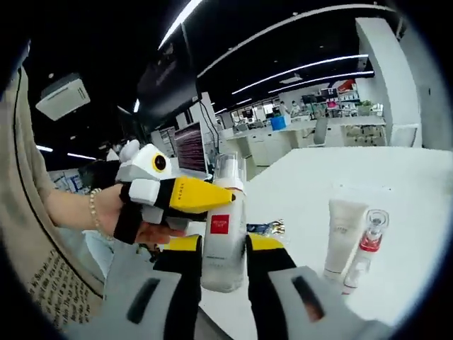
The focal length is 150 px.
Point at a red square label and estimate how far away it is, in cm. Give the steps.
Location: (220, 224)
Edge pixels: (219, 215), (219, 234)
Span in pixels = 234 - 215 = 19 px
Actual span ~ 1.4 cm
Distance from the camera = focal length * actual span / span in pixels = 150 * 1.4 / 19 = 11.1 cm
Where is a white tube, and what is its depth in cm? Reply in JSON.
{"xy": [345, 230], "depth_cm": 14.5}
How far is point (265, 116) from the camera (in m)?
5.318
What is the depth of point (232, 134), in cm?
370.0
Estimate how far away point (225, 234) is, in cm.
9.7
